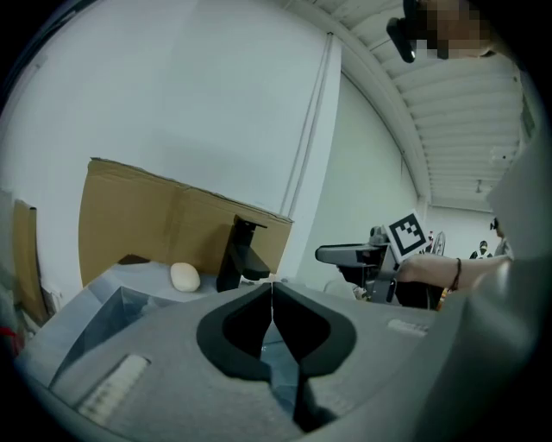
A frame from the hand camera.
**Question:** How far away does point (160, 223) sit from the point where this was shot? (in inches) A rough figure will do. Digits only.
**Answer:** 10

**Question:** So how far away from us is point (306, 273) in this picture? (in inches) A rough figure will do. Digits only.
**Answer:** 30

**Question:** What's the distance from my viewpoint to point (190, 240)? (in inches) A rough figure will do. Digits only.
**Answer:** 11

